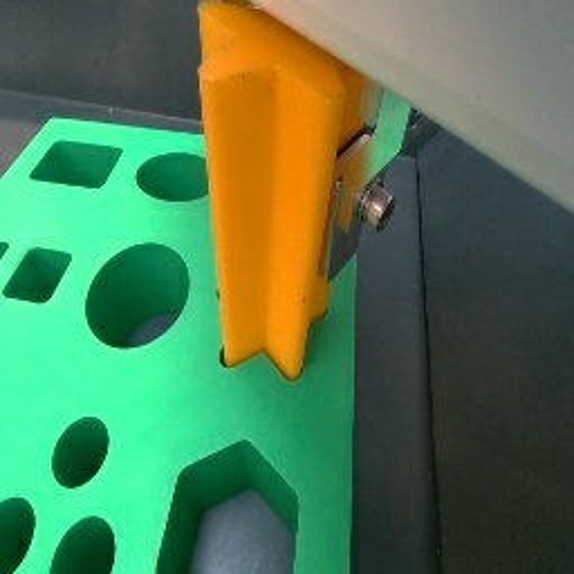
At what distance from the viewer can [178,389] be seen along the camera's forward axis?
150mm

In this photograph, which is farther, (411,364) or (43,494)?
(411,364)

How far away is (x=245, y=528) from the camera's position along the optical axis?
16.7cm

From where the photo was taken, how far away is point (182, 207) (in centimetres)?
21.1

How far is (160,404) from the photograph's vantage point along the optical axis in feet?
0.478

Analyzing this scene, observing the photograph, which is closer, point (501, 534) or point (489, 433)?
point (501, 534)

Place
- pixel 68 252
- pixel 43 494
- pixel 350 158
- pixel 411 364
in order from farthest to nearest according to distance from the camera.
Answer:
pixel 411 364 > pixel 68 252 > pixel 43 494 > pixel 350 158

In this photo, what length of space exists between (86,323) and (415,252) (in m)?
0.224

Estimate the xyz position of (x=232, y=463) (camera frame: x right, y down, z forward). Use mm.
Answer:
(-20, 55, 145)

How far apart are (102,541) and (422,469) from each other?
0.157 meters

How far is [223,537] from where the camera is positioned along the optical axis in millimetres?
166

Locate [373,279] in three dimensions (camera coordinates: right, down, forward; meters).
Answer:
(0.068, -0.004, 0.255)

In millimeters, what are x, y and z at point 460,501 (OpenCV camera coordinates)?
(87, 78, 168)

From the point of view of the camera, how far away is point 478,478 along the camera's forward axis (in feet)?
0.546

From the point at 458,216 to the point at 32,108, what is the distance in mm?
412

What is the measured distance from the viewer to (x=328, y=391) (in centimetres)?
14.8

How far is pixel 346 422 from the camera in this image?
0.141m

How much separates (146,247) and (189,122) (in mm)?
184

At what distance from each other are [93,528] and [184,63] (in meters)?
0.296

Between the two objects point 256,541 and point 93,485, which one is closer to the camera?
point 93,485

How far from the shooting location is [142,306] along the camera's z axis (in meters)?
0.216

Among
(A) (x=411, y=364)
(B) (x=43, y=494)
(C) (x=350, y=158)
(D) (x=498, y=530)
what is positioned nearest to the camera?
(C) (x=350, y=158)

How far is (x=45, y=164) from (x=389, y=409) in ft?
0.846
